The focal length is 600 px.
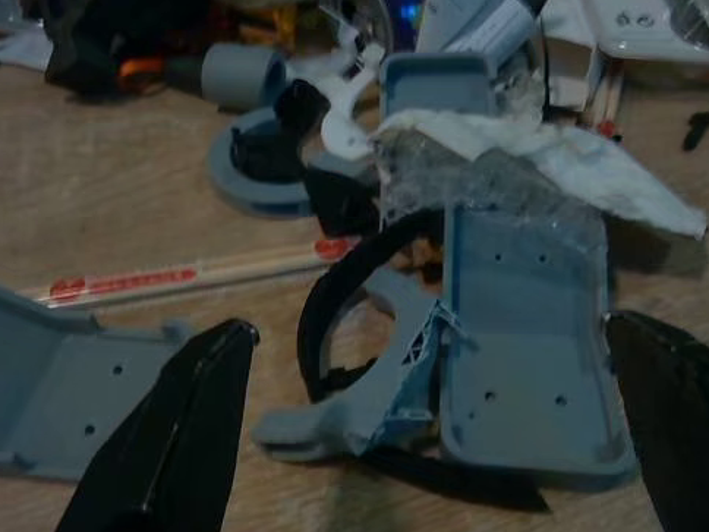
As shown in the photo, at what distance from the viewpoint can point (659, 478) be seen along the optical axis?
3.40 inches

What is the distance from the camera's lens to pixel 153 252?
0.738 ft

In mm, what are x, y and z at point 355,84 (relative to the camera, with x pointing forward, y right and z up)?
(281, 0, 87)

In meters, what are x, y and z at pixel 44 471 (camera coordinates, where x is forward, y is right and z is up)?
(0.162, -0.082, -0.054)

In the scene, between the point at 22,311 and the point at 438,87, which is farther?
the point at 438,87

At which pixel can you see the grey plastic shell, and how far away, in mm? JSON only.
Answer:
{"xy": [519, 321], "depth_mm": 183}

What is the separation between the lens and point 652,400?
89 millimetres

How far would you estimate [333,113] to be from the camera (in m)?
0.27

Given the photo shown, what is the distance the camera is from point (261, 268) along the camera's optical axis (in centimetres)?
21.4

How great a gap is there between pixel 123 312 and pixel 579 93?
217mm

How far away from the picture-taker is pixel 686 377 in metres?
0.08

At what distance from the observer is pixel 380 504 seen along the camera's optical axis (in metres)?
0.15

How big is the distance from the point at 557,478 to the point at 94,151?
236 mm

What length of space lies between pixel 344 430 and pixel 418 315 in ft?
0.13

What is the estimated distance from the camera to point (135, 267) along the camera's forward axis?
0.22 meters

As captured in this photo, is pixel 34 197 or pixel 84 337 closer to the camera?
pixel 84 337

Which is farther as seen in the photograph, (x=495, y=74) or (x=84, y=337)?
(x=495, y=74)

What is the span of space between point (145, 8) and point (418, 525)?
0.852 ft
